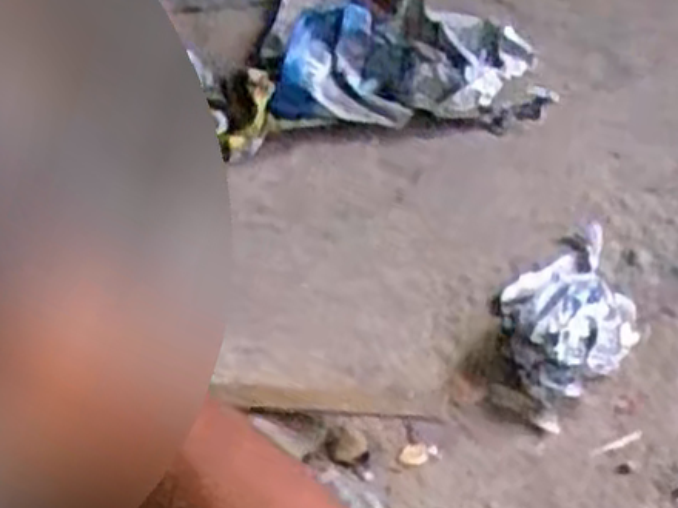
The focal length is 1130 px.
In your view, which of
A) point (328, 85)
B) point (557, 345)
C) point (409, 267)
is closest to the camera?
point (557, 345)

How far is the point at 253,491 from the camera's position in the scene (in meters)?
0.38

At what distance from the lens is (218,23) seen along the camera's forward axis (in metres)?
1.23

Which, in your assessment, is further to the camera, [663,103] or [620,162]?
[663,103]

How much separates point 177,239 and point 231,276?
0.205 feet

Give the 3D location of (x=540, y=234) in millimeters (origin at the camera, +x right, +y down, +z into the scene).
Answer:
(177, -17, 991)

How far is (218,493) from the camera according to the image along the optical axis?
37.2 cm

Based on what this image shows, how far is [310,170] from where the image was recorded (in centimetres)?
104.1

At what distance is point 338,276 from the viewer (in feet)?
3.21

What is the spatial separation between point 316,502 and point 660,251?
68.7cm

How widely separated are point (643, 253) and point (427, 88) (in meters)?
0.26

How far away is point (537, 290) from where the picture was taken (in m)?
0.93

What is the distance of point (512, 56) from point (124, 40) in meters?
0.39

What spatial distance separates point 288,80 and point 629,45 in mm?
390

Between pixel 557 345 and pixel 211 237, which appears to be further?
pixel 211 237

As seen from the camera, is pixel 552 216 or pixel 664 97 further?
pixel 664 97

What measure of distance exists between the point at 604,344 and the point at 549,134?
0.26 metres

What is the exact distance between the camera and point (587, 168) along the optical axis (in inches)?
40.87

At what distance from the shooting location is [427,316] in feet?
3.11

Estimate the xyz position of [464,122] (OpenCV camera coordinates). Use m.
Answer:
(0.120, -0.126, 1.077)

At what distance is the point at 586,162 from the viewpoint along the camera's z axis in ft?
3.42

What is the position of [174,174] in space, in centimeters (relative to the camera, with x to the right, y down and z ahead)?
(-14.9, -7.2, 103.4)

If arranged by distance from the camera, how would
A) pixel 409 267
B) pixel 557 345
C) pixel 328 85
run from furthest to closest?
pixel 328 85
pixel 409 267
pixel 557 345
